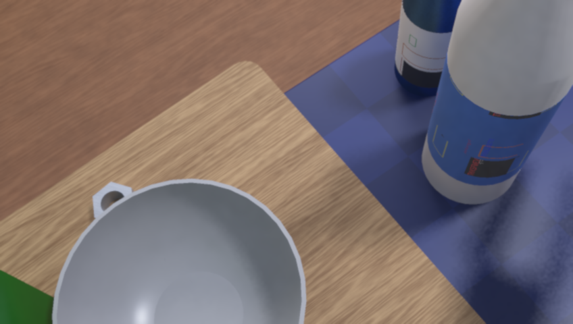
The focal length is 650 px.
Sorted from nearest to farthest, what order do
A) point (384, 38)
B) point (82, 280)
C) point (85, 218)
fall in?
point (82, 280) < point (85, 218) < point (384, 38)

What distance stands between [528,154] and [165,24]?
4.263 ft

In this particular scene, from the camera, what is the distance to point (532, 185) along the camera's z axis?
51.8 cm

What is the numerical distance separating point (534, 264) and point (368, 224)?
0.128m

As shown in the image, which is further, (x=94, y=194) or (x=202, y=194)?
(x=94, y=194)

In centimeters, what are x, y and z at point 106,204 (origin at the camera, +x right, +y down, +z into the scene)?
(-14.8, 3.5, 53.5)

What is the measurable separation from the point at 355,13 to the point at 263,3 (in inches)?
9.04

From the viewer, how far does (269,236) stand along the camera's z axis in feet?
1.557

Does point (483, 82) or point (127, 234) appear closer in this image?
point (483, 82)

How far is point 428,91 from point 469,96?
0.168m

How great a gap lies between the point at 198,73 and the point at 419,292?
1145 millimetres

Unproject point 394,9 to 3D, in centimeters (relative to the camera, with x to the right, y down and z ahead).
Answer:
(26.2, -37.0, 157.5)

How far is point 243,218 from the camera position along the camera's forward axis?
0.484 m

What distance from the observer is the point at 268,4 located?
1613 mm

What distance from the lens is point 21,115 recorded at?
1.544 meters

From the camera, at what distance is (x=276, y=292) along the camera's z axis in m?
0.478

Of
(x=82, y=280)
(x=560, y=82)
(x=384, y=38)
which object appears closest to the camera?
(x=560, y=82)

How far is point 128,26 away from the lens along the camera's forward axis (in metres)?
1.623

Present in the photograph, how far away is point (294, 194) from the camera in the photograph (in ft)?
1.739

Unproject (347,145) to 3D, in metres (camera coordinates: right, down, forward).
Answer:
(0.051, -0.014, 0.547)

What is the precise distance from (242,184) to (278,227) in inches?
3.82

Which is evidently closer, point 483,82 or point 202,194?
point 483,82

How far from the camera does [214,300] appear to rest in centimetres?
49.6
